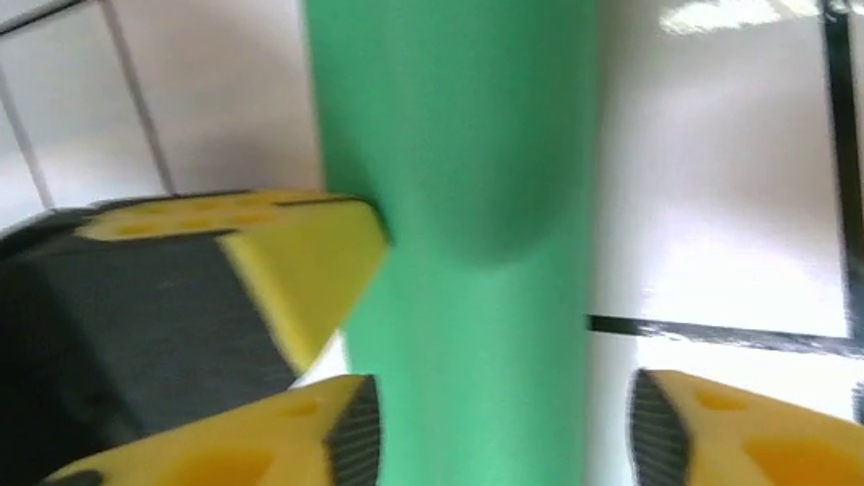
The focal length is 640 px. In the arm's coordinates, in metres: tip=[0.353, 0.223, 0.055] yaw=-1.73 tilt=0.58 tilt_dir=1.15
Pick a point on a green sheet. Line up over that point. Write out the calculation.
Green sheet: pixel (482, 372)
Going straight down, the gripper lands at: (626, 276)
Gap right in the image ≈ -0.021 m
Gap up in the image ≈ -0.018 m
Image right, in the arm's axes = (cos(yaw), sin(yaw)) = (cos(-1.73), sin(-1.73)) = (-0.159, -0.987)
Image up, in the arm's axes = (-sin(yaw), cos(yaw)) = (0.987, -0.159)
Move = gap right * image right + gap up * image up = -0.021 * (-0.159, -0.987) + (-0.018) * (0.987, -0.159) = (-0.014, 0.024) m
New position = tip + move = (0.353, 0.223) + (-0.014, 0.024) = (0.339, 0.247) m
Distance to move = sqrt((-0.014)^2 + 0.024^2) = 0.028 m
Lined up to begin with (within 0.02 m)? 0.028 >= 0.02, so no
